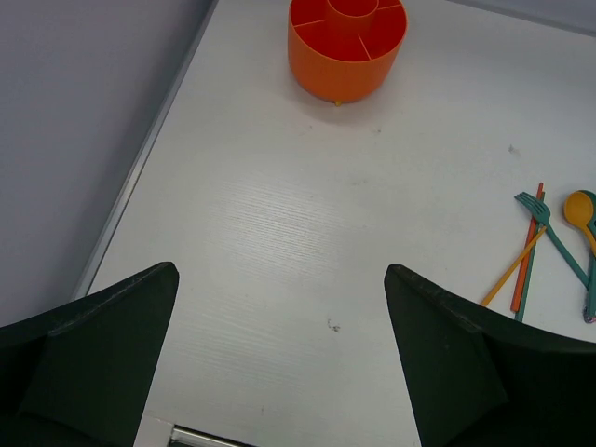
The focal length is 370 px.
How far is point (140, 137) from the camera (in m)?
0.499
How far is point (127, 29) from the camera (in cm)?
42.0
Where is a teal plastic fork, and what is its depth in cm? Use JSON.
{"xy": [538, 209], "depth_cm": 46.5}
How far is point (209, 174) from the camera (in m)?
0.471
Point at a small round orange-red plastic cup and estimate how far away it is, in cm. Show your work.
Location: (345, 42)
Edge pixels: (289, 52), (397, 52)
Span in the image = 397 - 289 = 108 px
True span: about 13.3 cm
Depth = focal length * true span / span in the image = 370 * 13.3 / 108 = 45.6 cm
